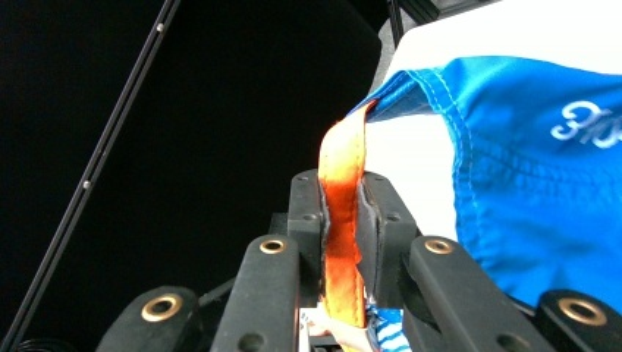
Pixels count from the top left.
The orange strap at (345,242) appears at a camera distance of 12.0 centimeters.
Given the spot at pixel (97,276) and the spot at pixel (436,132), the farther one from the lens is the spot at pixel (97,276).
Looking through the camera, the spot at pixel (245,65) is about 113.5 centimeters away.
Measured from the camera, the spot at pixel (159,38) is 96.1 centimeters away.
